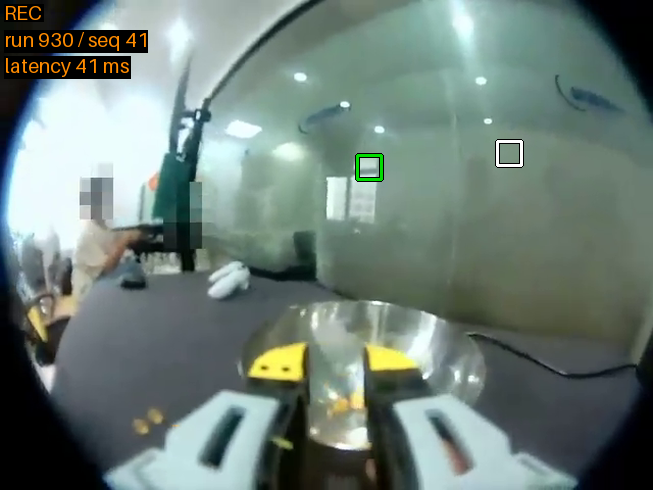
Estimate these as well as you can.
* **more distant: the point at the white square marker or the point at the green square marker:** The point at the green square marker
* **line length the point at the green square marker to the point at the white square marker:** 348 mm
